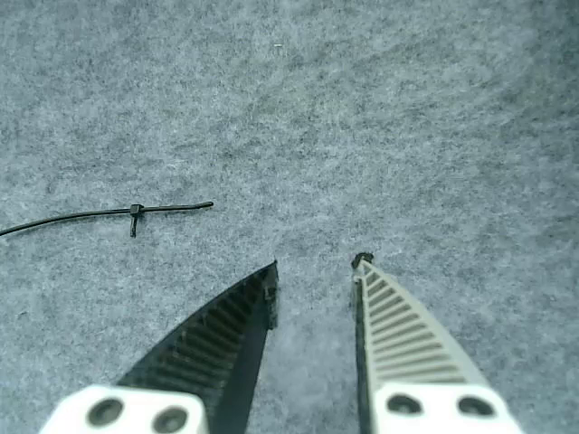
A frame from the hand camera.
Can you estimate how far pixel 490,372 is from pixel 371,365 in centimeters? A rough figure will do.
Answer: 8 centimetres
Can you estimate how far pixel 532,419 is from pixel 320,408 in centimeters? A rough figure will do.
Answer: 8 centimetres
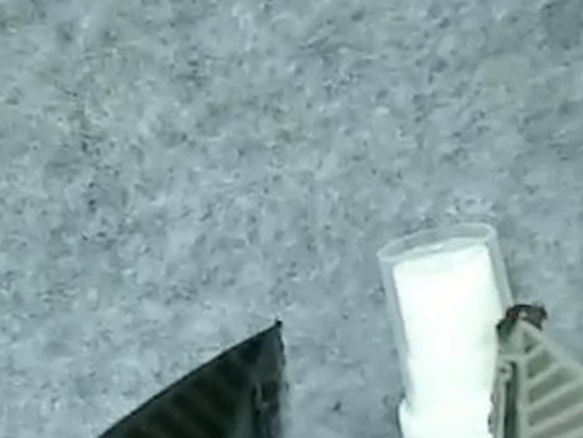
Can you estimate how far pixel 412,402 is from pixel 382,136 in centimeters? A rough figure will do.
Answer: 4 centimetres
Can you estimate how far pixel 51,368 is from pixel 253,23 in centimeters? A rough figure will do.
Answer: 7 centimetres
